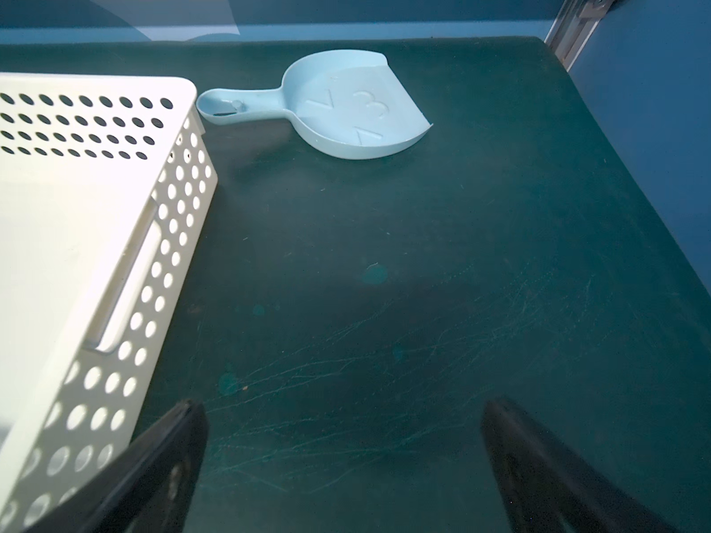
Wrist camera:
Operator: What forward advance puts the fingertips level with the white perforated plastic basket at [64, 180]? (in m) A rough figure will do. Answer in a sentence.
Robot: Projected onto the approach axis, the distance from the fingertips to the white perforated plastic basket at [64, 180] comes to 0.20 metres.
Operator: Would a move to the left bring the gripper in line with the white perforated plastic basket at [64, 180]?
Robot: yes
